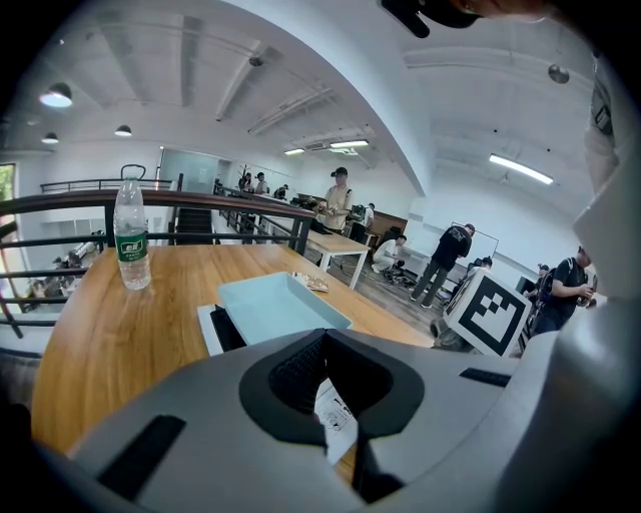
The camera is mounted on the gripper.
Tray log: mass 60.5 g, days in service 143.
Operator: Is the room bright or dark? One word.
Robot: Bright
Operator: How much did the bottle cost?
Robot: I can't tell its price from the photo.
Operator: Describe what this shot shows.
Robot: A wide-angle view over a gripper shows a wooden table with a plastic bottle and a light blue tray, with people working in a large white room behind it.
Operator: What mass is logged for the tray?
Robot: 60.5 g
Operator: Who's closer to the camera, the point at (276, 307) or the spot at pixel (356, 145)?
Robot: The point at (276, 307).
